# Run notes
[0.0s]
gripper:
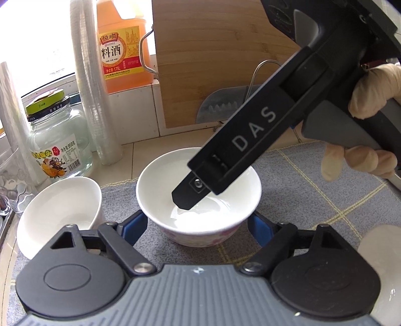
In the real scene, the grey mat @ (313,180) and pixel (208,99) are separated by 7.5 inches, point to point.
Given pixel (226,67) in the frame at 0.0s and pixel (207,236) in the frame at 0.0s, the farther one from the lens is pixel (226,67) in the frame at 0.0s.
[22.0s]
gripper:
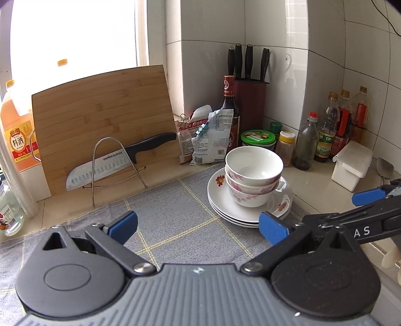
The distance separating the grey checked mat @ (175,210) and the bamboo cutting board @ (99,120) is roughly 10.5 inches.
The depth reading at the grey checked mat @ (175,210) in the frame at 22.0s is 15.2 inches.
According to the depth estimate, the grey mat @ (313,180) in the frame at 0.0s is 9.0 inches from the camera.
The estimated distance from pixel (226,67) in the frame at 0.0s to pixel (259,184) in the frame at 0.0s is 8.0 inches.
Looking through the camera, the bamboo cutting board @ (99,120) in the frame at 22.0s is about 14.8 inches away.
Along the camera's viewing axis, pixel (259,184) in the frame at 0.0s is 5.8 inches out.
